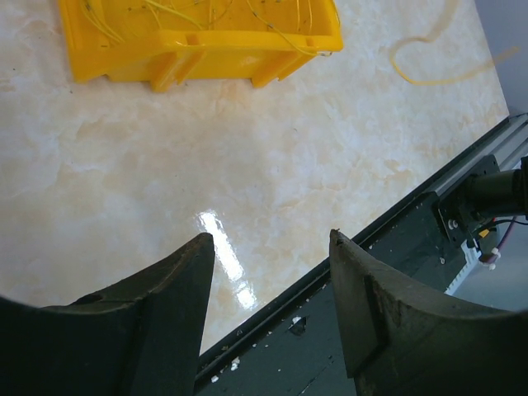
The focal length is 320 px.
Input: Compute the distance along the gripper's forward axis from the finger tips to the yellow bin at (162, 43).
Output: 8.9 cm.
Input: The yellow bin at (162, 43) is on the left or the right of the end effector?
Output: Left.
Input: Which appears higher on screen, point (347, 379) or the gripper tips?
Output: The gripper tips.
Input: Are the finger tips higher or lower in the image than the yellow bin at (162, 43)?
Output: Lower.
